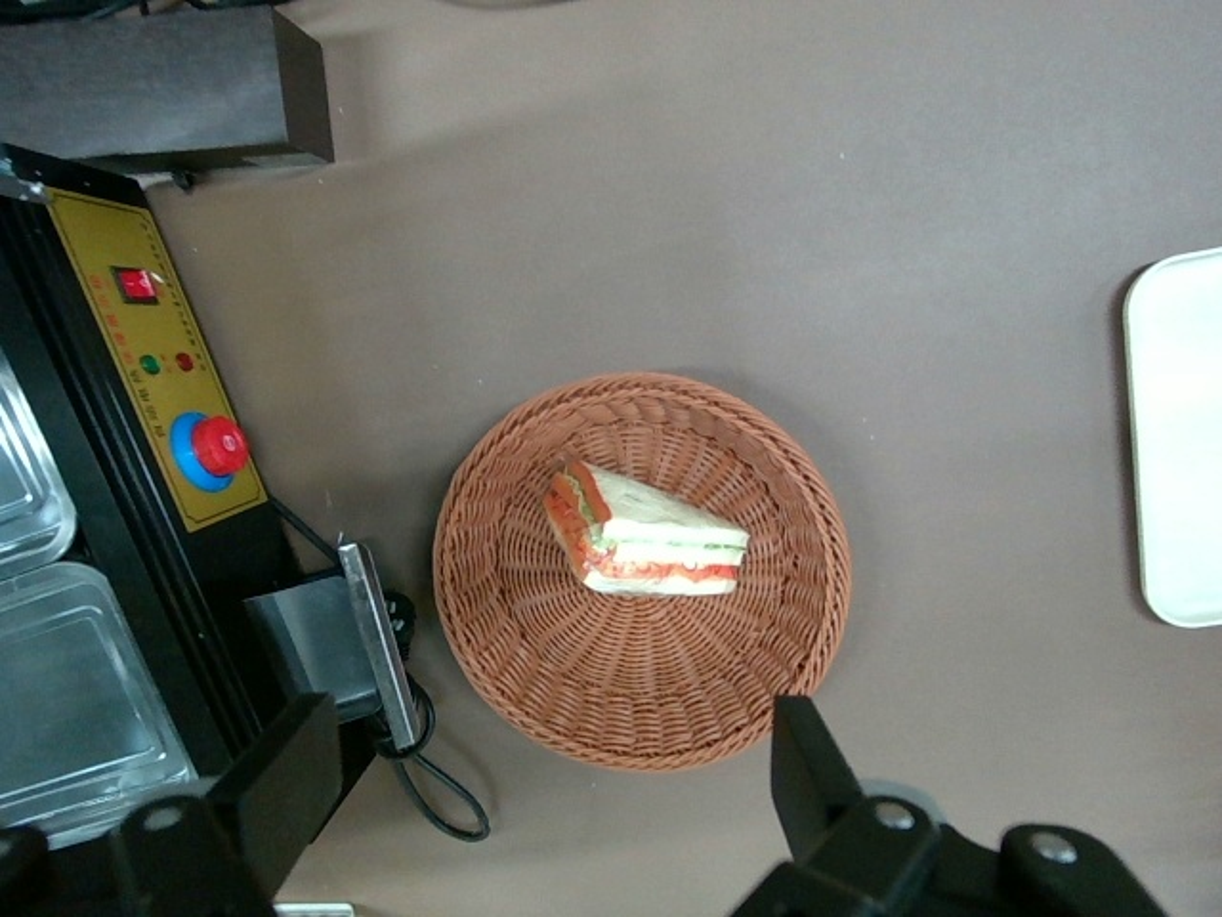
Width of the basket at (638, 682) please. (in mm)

288 millimeters.

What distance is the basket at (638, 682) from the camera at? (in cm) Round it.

57 centimeters.

